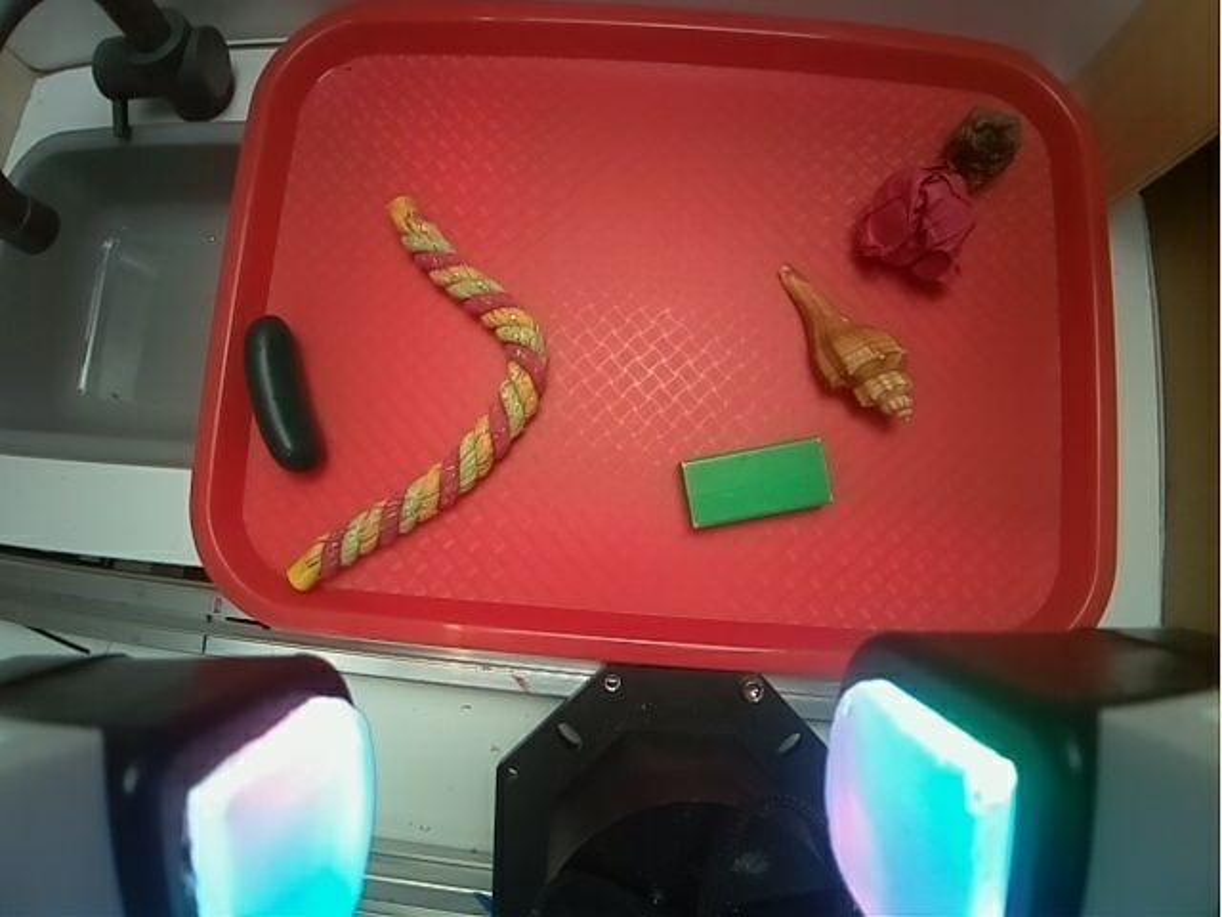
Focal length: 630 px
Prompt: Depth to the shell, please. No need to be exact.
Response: 260 mm

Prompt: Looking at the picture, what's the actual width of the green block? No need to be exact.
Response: 29 mm

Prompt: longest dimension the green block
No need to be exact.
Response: 62 mm

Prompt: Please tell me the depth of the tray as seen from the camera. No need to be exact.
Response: 294 mm

